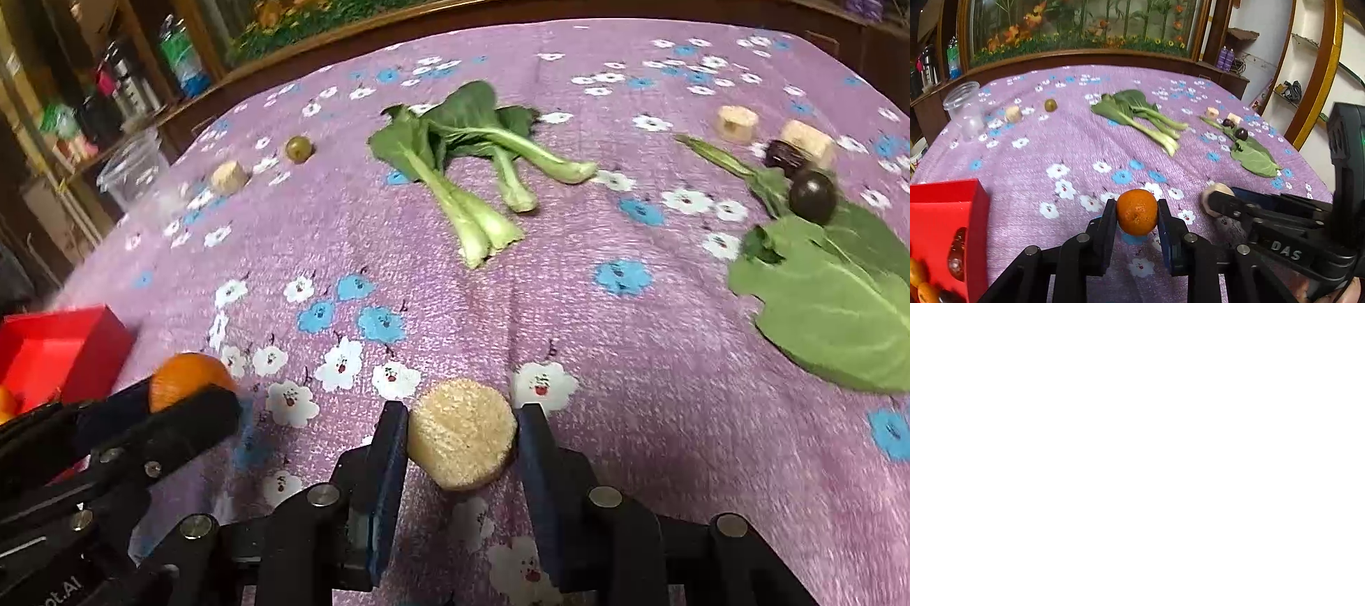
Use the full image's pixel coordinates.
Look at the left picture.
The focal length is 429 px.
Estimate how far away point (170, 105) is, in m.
1.171
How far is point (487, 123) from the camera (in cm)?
26.1
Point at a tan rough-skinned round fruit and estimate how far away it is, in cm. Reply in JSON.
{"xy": [463, 436], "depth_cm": 10.9}
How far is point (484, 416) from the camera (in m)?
0.113
